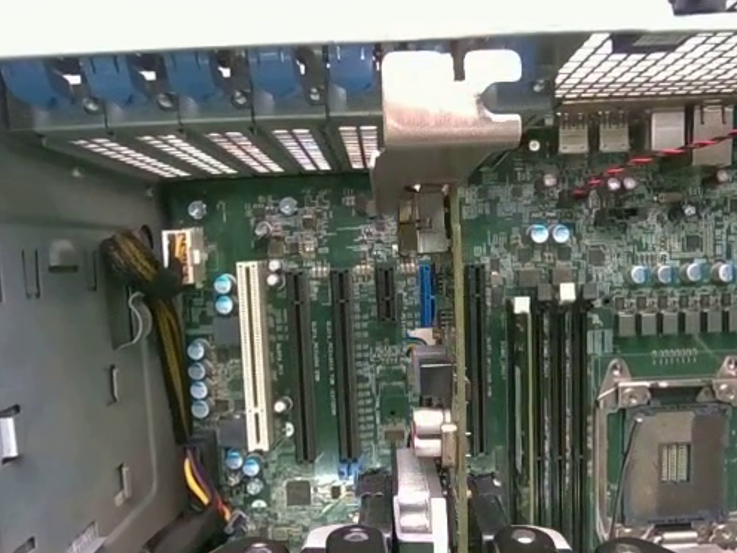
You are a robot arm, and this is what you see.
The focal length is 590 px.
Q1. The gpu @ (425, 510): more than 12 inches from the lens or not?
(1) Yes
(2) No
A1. 2

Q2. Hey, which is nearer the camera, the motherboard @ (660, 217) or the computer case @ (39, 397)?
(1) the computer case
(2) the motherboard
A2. 1

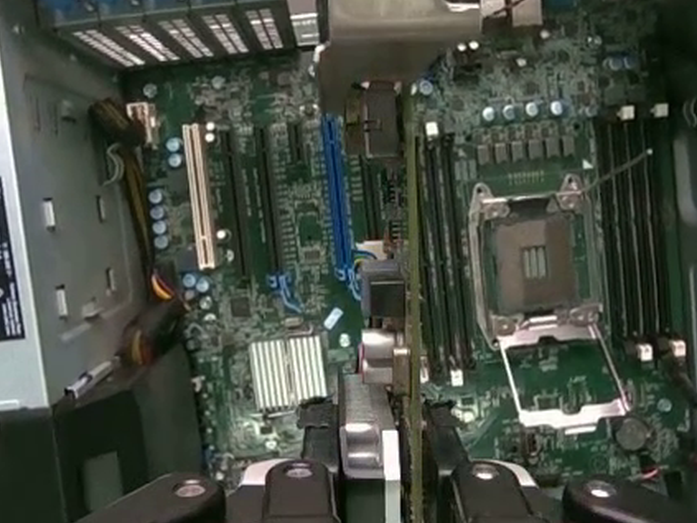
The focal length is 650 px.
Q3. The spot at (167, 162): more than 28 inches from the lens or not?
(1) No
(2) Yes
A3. 1

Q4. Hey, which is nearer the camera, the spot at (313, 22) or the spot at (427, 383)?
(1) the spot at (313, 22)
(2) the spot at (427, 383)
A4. 1

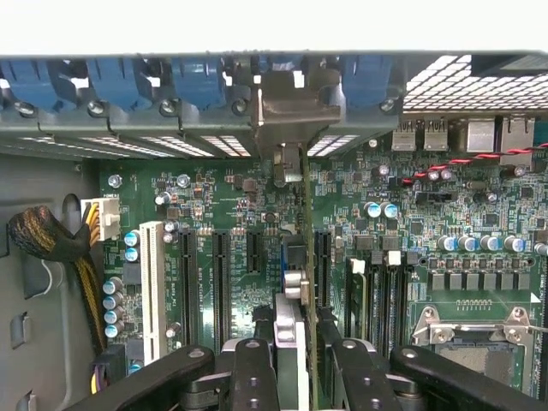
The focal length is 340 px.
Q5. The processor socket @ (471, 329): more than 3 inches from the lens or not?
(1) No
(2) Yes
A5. 2

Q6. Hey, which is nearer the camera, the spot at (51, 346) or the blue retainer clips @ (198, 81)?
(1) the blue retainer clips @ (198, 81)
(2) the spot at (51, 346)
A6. 1

